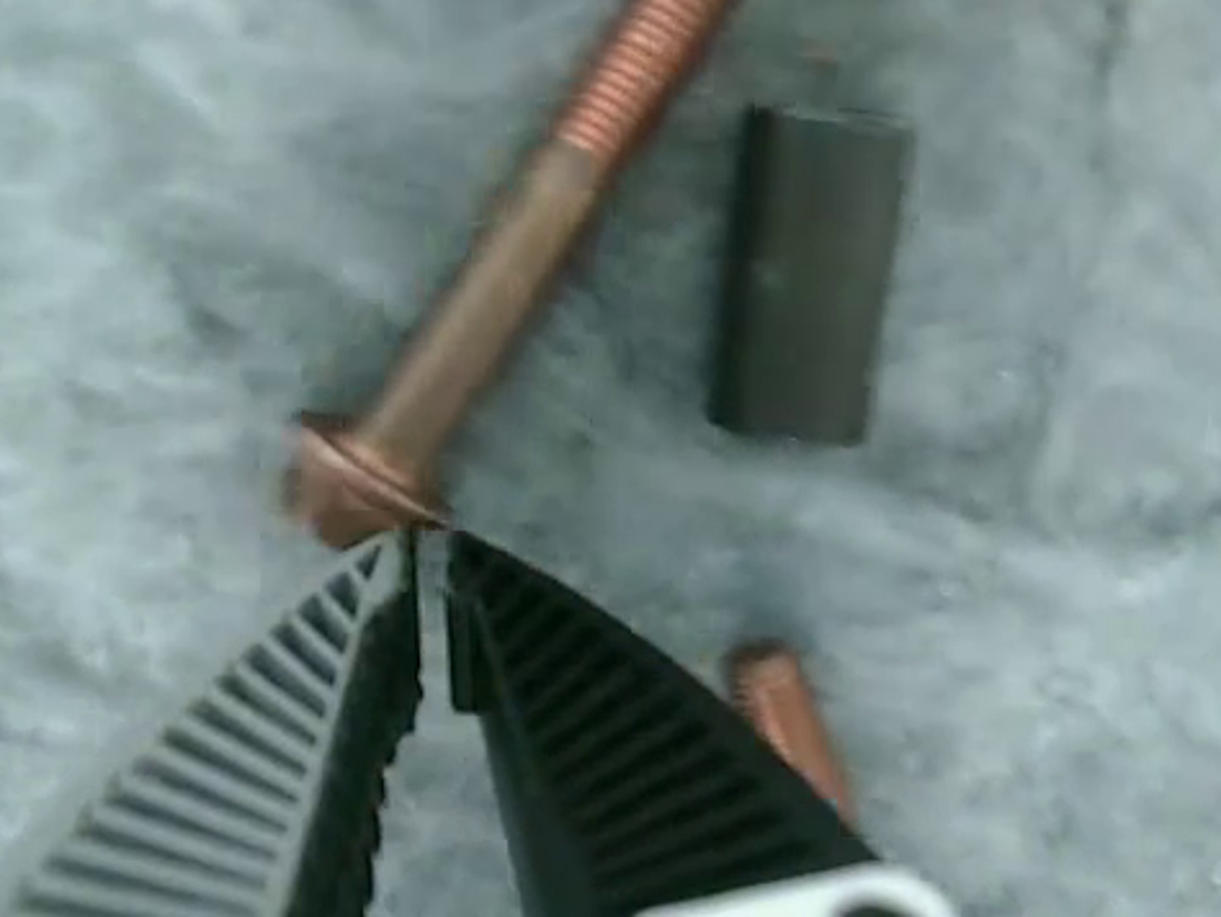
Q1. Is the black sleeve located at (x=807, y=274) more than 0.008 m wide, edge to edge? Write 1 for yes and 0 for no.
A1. 1

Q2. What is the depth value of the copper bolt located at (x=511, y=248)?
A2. about 0.129 m

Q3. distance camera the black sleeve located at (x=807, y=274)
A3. about 0.129 m

